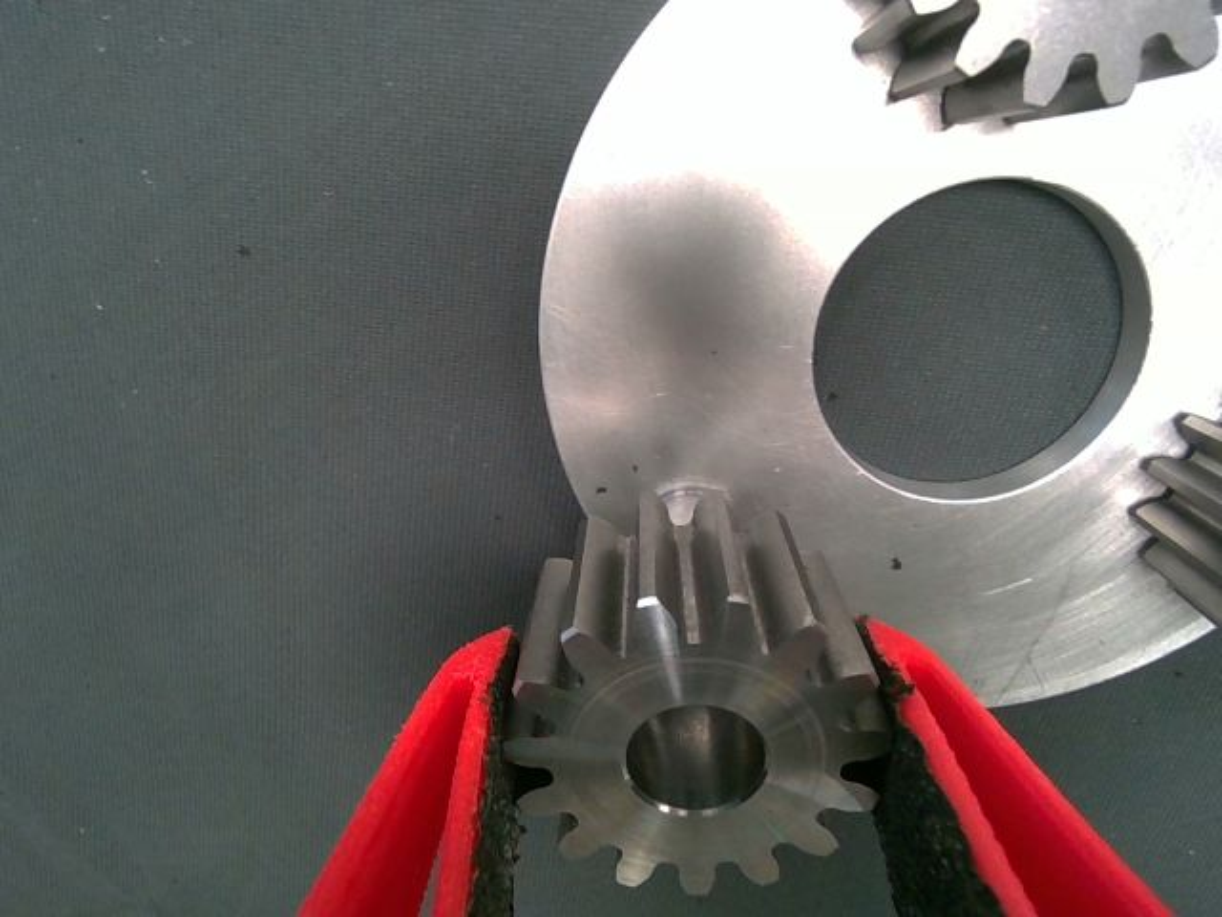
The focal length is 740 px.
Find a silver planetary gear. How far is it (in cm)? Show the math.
Pixel: (697, 682)
Edges: (518, 668), (883, 716)
Apparent size = √((883 - 518)² + (716 - 668)²) = 368 px
Physical size ≈ 4.0 cm
Depth = focal length · physical size / apparent size = 740 · 4.0 / 368 = 8.0 cm
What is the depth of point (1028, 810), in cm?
6.6
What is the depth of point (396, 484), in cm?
13.6
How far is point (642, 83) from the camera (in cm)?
10.2
